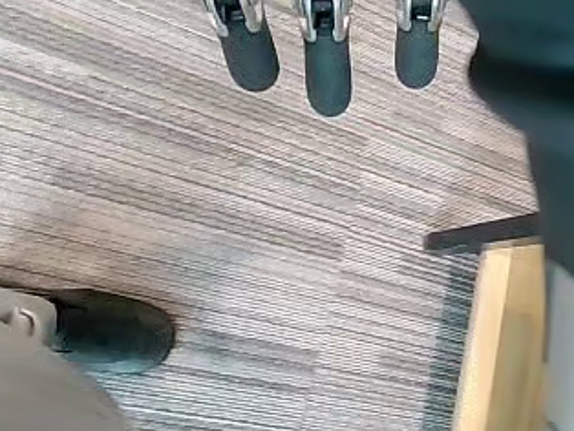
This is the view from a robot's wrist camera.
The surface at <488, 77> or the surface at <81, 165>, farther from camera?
The surface at <81, 165>

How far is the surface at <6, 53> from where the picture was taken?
55.6 centimetres

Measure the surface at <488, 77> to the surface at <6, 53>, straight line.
58.2 centimetres

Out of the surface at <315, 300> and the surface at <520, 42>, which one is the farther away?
The surface at <315, 300>

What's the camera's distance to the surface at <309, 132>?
63.2 centimetres

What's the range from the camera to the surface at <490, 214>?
68.5 centimetres

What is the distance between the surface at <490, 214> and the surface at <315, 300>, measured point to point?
25.8 centimetres

